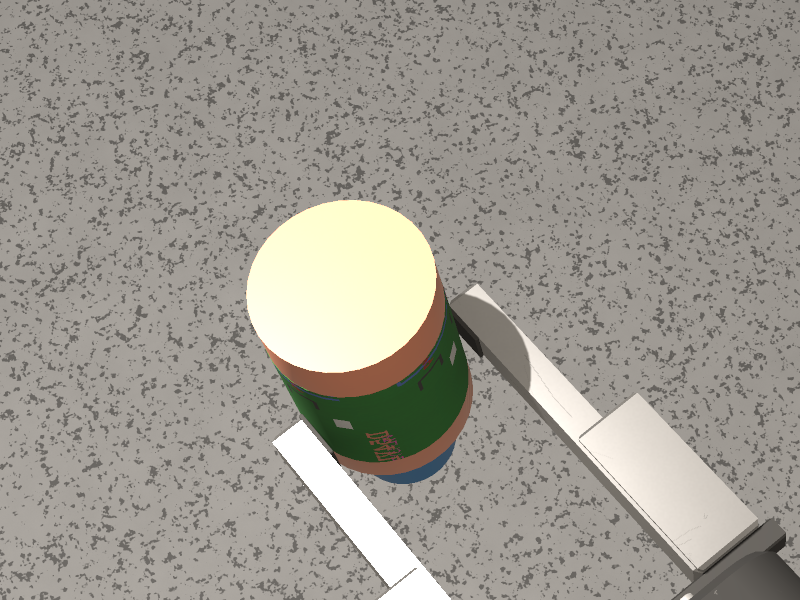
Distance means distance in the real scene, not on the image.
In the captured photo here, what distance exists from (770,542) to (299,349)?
0.13m

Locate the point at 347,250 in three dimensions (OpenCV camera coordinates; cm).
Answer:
(-1.3, -1.2, 46.6)

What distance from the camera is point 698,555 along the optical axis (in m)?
0.46

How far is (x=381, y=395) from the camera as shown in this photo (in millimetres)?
466

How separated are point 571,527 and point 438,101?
0.41 m

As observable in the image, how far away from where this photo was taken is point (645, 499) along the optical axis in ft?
1.54

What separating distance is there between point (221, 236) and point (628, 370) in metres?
0.37

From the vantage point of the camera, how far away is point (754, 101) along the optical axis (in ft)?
5.51

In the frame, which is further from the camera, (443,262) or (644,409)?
(443,262)

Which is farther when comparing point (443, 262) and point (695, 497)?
point (443, 262)

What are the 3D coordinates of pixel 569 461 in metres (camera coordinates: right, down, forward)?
(0.139, 0.132, 1.530)

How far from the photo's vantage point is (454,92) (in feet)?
5.51

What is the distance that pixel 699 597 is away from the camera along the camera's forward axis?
1.457ft

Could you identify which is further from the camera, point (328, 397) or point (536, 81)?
point (536, 81)

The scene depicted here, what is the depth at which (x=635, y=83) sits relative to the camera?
168.7 centimetres

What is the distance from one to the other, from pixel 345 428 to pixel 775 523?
4.39 inches

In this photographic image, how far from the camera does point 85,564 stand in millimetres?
1487

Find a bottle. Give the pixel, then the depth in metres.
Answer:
[364, 337], 0.454 metres
